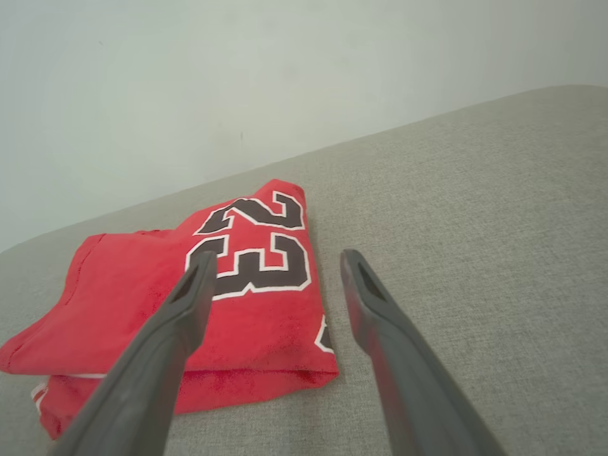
How far are the garment at (x=137, y=297) and the surface at (x=269, y=289) from each other? Tell me briefly.
=> Estimated: 9.4 cm.
